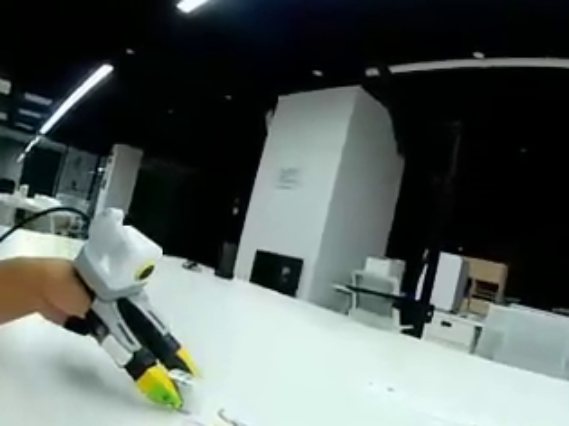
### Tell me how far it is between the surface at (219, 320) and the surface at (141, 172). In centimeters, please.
503.8cm

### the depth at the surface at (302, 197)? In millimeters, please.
3319mm

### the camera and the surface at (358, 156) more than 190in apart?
no

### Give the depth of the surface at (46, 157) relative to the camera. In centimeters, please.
523.1cm

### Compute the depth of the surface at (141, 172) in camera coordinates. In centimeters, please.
538.1cm

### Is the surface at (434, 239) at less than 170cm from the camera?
yes

